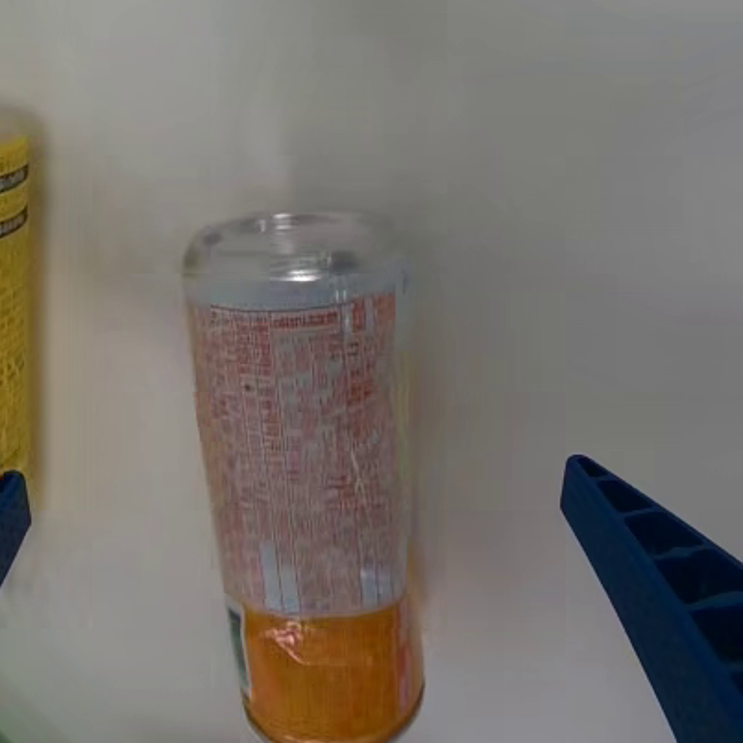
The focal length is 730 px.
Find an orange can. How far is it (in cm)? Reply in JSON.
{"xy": [300, 357], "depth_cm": 14.9}
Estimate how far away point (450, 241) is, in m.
0.183
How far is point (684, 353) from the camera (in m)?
0.168
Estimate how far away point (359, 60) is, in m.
0.178
